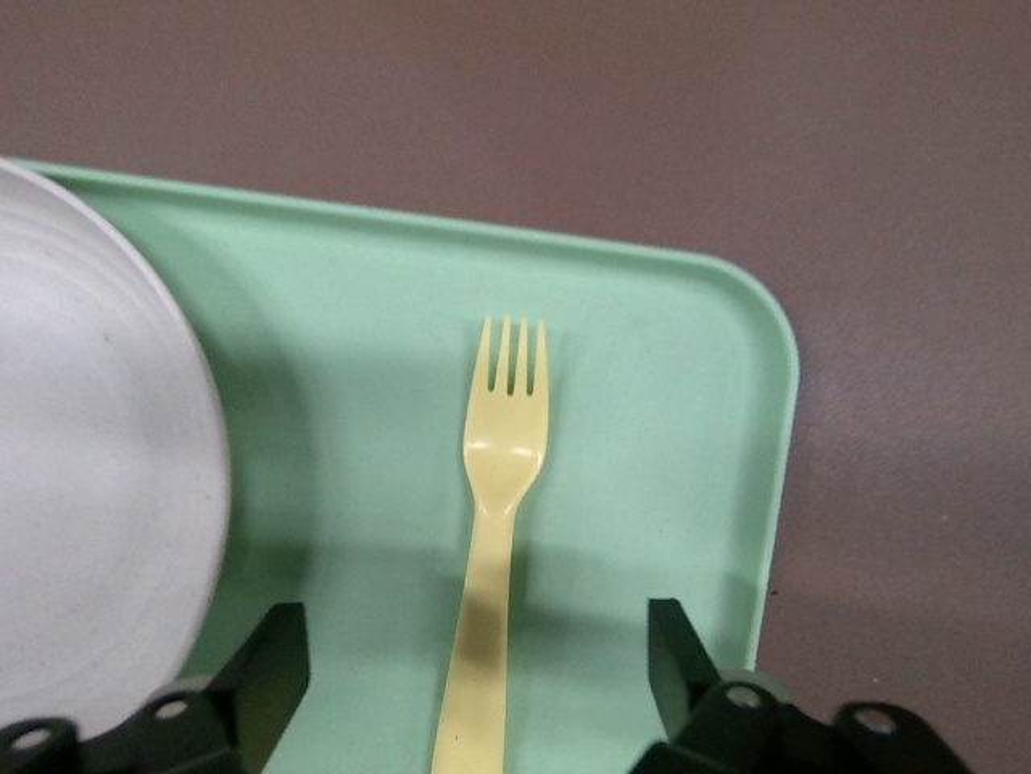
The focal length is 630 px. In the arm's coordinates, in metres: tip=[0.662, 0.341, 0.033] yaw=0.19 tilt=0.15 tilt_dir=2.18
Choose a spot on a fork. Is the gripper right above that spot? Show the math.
Fork: at (496, 532)
Going straight down, the gripper lands at: (487, 590)
Offset right in the image ≈ 0.002 m
Offset up in the image ≈ 0.017 m
Image right, in the arm's axes = (cos(yaw), sin(yaw)) = (cos(0.19), sin(0.19)) = (0.982, 0.189)
Image up, in the arm's axes = (-sin(yaw), cos(yaw)) = (-0.189, 0.982)
Move = offset right × image right + offset up × image up = 0.002 × (0.982, 0.189) + 0.017 × (-0.189, 0.982) = (-0.001, 0.017) m
Target = tip + move = (0.662, 0.341) + (-0.001, 0.017) = (0.661, 0.358) m
Distance to move = √((-0.001)² + 0.017²) = 0.017 m
Lined up (within 0.02 m)? 0.017 < 0.02, so yes
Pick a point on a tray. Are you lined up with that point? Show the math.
Tray: at (677, 420)
Going straight down, the gripper lands at: (487, 590)
Offset right in the image ≈ 0.057 m
Offset up in the image ≈ 0.050 m
Image right, in the arm's axes = (cos(yaw), sin(yaw)) = (cos(0.19), sin(0.19)) = (0.982, 0.189)
Image up, in the arm's axes = (-sin(yaw), cos(yaw)) = (-0.189, 0.982)
Move = offset right × image right + offset up × image up = 0.057 × (0.982, 0.189) + 0.050 × (-0.189, 0.982) = (0.047, 0.060) m
Target = tip + move = (0.662, 0.341) + (0.047, 0.060) = (0.709, 0.401) m
Distance to move = √(0.047² + 0.060²) = 0.076 m
Lined up (within 0.02 m)? 0.076 ≥ 0.02, so no
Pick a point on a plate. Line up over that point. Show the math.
Plate: at (91, 468)
Going straight down, the gripper lands at: (487, 590)
Offset right in the image ≈ -0.120 m
Offset up in the image ≈ 0.037 m
Image right, in the arm's axes = (cos(yaw), sin(yaw)) = (cos(0.19), sin(0.19)) = (0.982, 0.189)
Image up, in the arm's axes = (-sin(yaw), cos(yaw)) = (-0.189, 0.982)
Move = offset right × image right + offset up × image up = -0.120 × (0.982, 0.189) + 0.037 × (-0.189, 0.982) = (-0.125, 0.014) m
Target = tip + move = (0.662, 0.341) + (-0.125, 0.014) = (0.537, 0.355) m
Distance to move = √((-0.125)² + 0.014²) = 0.126 m
Lined up already (within 0.02 m)? 0.126 ≥ 0.02, so no
